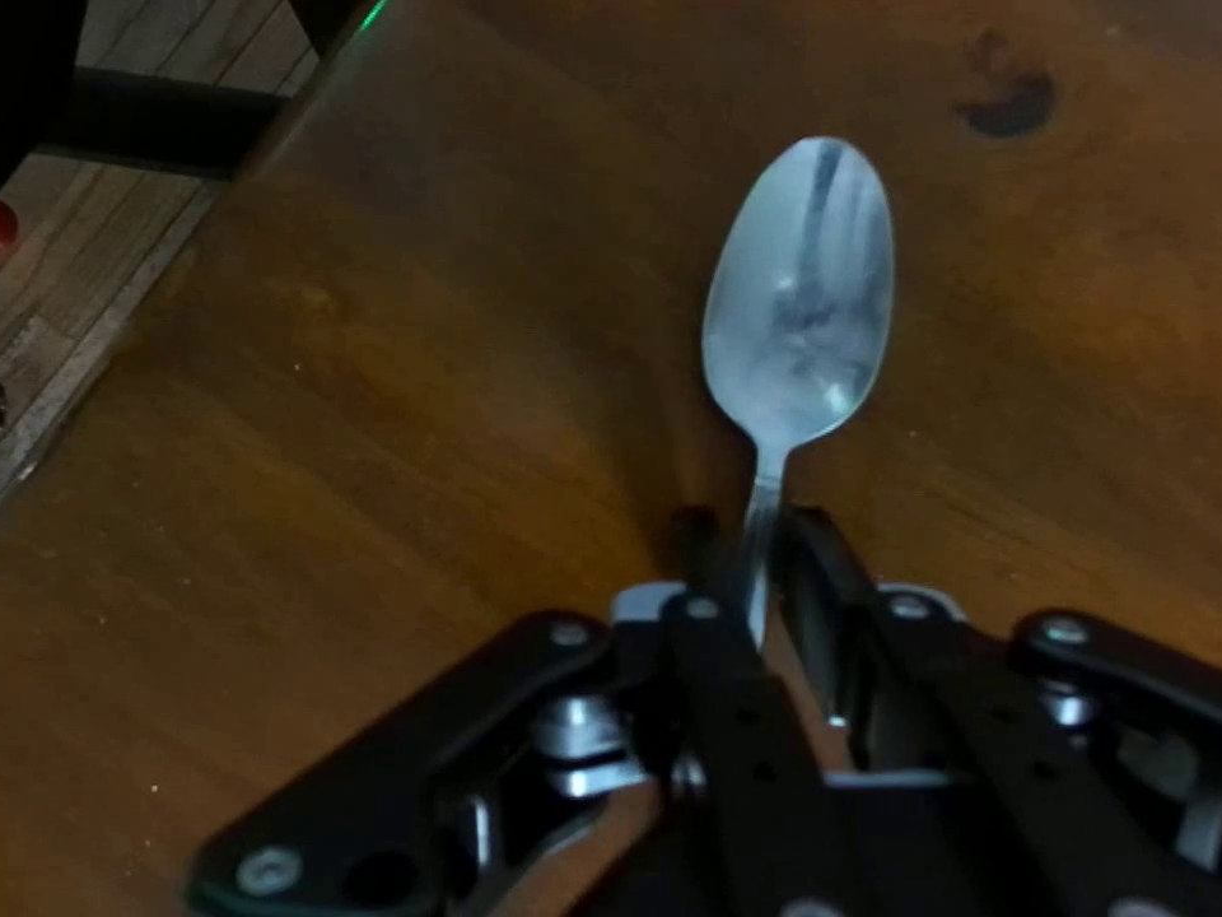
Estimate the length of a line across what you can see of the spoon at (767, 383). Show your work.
Actual size: about 2.9 cm
Opposite edges: (704, 366), (856, 408)
Size in pixels = sqrt((856 - 704)^2 + (408 - 366)^2) = 158 px
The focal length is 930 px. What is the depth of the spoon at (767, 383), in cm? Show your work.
Distance from the camera = focal length * actual size / size in pixels = 930 * 2.9 / 158 = 17.1 cm
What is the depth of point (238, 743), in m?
0.175
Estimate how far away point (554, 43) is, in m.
0.187
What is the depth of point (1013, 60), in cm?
18.6
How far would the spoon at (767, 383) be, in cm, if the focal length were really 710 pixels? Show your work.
Distance from the camera = focal length * actual size / size in pixels = 710 * 2.9 / 158 = 13.0 cm
